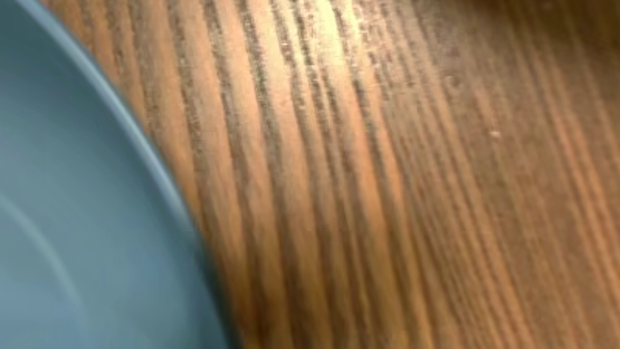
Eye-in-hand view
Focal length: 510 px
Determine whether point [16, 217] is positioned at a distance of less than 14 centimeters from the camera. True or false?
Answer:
true
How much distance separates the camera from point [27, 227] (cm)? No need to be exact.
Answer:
roughly 10 centimeters
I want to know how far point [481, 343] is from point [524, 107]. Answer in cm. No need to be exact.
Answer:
roughly 5 centimeters
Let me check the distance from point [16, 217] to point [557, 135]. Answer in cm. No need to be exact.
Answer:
roughly 12 centimeters
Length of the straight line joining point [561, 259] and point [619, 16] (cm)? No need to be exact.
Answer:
roughly 5 centimeters
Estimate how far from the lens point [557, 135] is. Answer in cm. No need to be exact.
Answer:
roughly 11 centimeters
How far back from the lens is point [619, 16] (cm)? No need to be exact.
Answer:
roughly 11 centimeters
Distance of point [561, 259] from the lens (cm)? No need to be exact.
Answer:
roughly 11 centimeters
